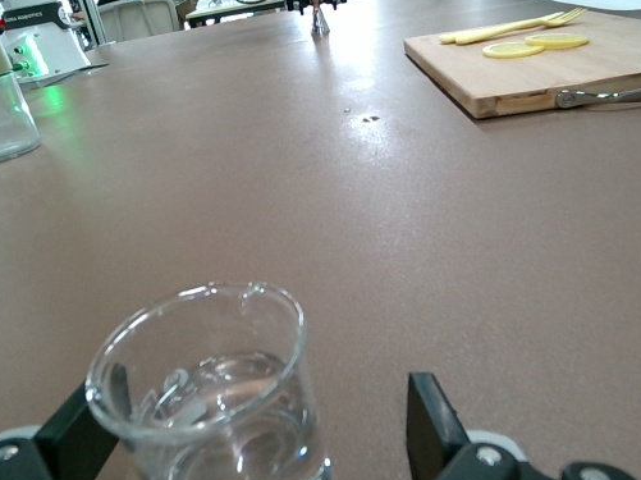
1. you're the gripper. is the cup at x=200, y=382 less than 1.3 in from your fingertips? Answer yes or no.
yes
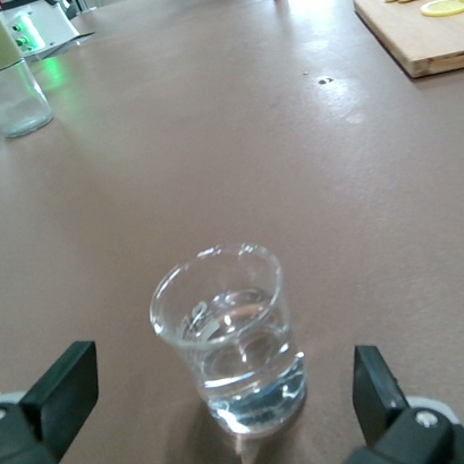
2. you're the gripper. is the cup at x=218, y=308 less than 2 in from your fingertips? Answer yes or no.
yes
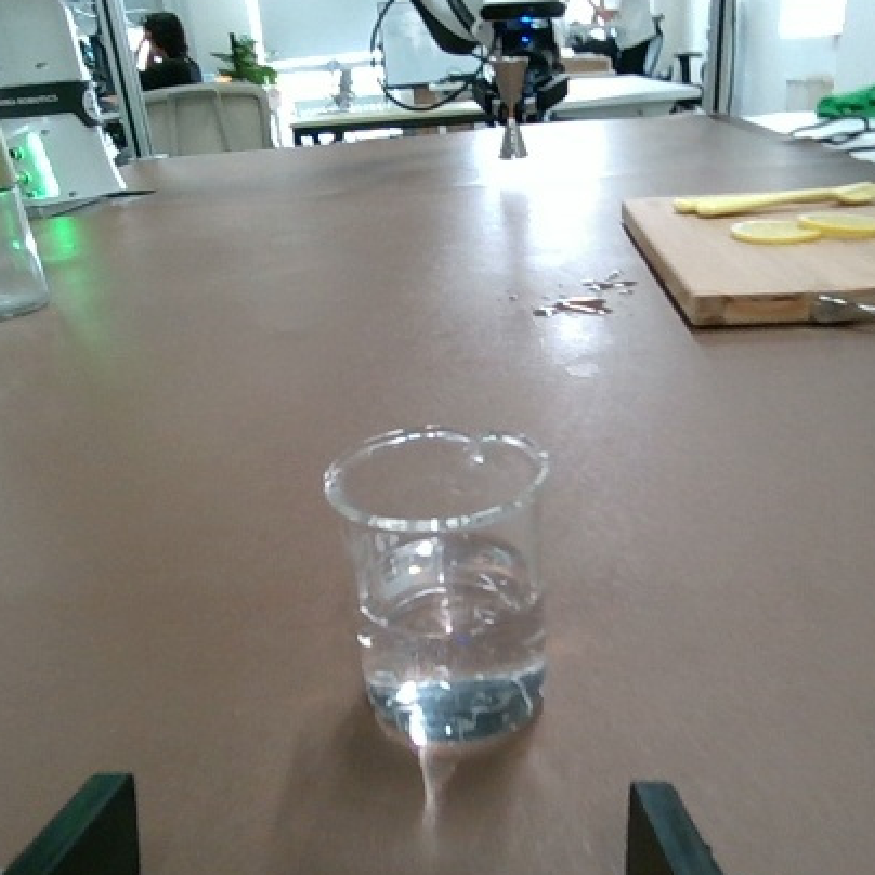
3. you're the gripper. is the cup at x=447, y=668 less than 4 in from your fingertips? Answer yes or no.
yes
